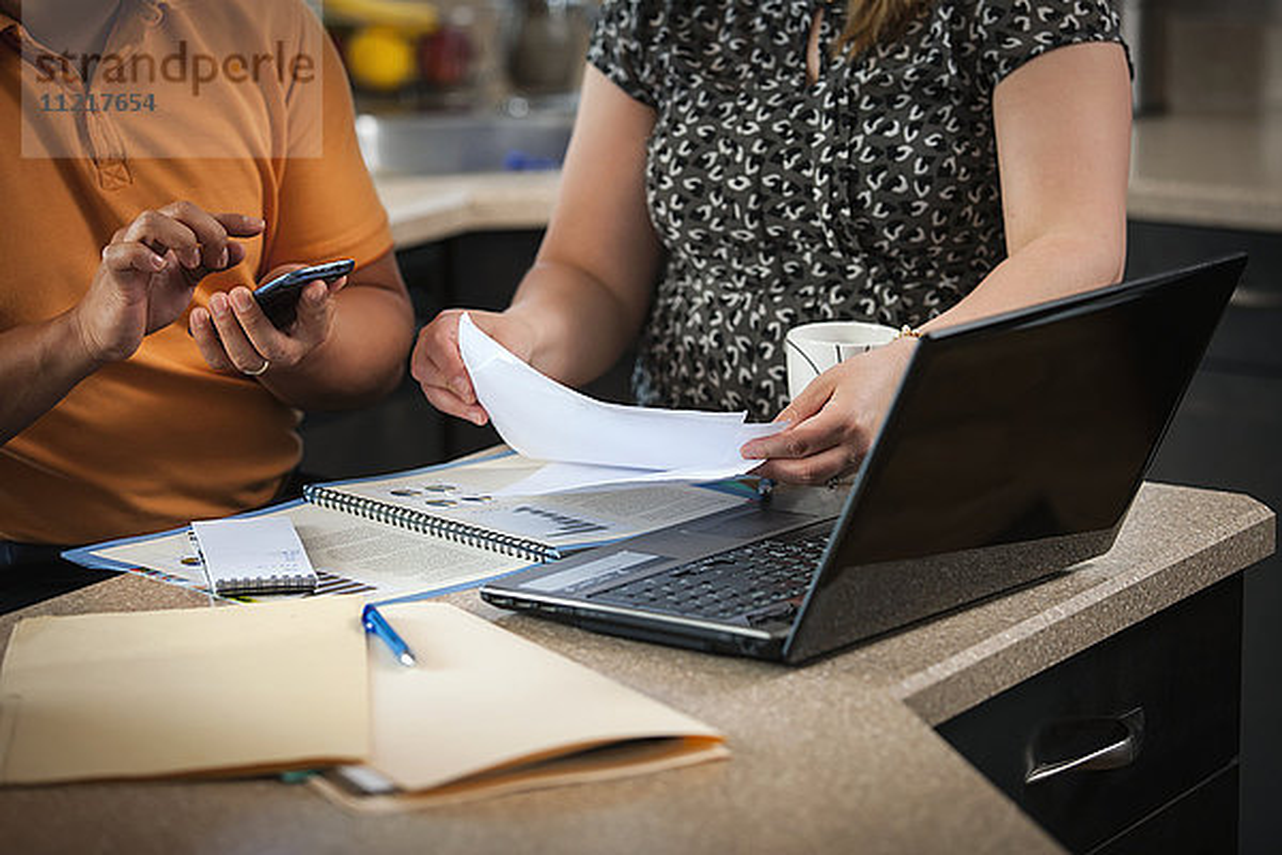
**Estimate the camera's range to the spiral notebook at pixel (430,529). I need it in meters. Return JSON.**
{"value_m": 1.657}

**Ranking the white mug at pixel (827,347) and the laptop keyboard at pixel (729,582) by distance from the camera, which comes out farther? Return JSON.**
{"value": "white mug"}

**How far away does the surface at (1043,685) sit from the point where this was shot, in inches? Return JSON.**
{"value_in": 59.2}

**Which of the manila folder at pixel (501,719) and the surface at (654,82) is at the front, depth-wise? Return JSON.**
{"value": "manila folder at pixel (501,719)"}

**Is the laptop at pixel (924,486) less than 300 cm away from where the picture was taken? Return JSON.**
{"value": true}

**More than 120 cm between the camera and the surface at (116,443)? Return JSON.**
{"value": true}

